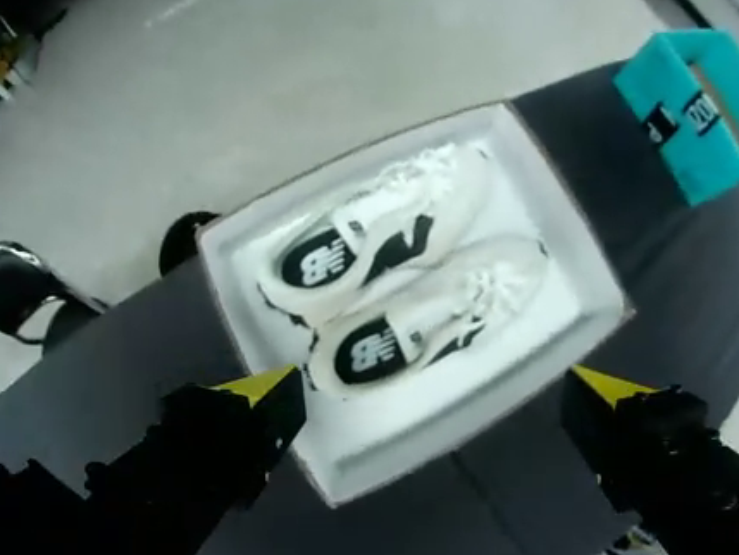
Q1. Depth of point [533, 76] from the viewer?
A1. It's about 1.38 metres away.

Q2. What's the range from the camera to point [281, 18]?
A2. I'd estimate 1.40 metres.

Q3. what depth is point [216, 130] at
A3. I'd estimate 1.31 metres.

